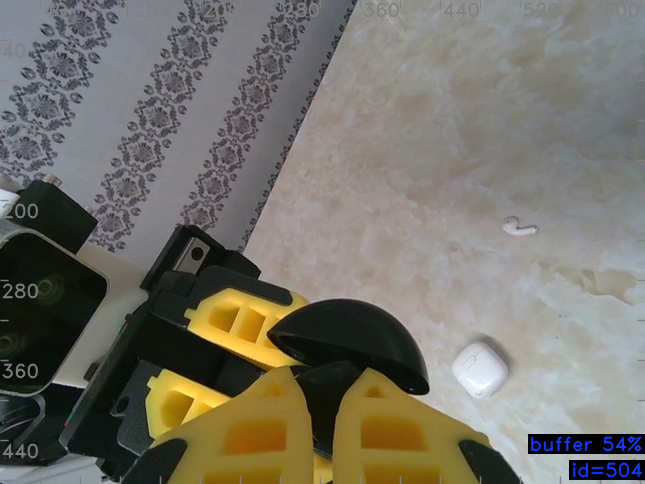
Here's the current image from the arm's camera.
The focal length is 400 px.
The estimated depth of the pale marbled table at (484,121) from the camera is forty-six centimetres.
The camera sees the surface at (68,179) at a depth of fifty-six centimetres.
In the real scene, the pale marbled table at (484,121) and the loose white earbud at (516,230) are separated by fifteen centimetres, point to point.
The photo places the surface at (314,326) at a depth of ten centimetres.
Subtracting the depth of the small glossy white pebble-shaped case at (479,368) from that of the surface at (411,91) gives nineteen centimetres.
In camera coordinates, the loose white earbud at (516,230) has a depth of forty centimetres.
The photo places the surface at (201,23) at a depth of sixty-one centimetres.
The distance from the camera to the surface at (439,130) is fifty centimetres.
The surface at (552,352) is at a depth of thirty-five centimetres.
